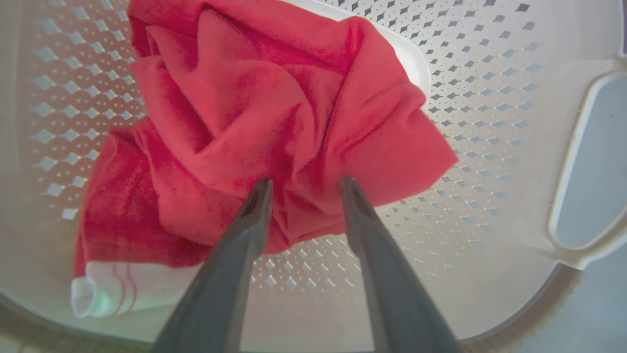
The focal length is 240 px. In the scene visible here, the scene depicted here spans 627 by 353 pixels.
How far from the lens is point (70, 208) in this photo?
0.118m

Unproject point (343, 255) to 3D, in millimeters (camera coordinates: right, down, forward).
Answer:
(25, 67, 192)

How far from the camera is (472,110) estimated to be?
0.719ft

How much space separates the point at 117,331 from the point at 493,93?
28.6cm

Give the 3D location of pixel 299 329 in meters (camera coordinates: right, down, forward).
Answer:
(-0.006, 0.082, 0.124)

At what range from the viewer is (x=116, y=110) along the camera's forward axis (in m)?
0.151

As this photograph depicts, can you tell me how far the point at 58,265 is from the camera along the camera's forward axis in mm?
100

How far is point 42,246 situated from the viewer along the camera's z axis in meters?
0.098

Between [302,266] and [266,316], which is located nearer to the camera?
[266,316]

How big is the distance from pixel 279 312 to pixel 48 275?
0.342 ft

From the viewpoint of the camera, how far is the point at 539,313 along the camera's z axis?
13.7 centimetres

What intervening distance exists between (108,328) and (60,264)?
0.037 meters

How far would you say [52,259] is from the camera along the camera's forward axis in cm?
9.9

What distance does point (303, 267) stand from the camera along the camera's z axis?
17.0 centimetres

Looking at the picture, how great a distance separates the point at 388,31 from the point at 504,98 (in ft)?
0.375
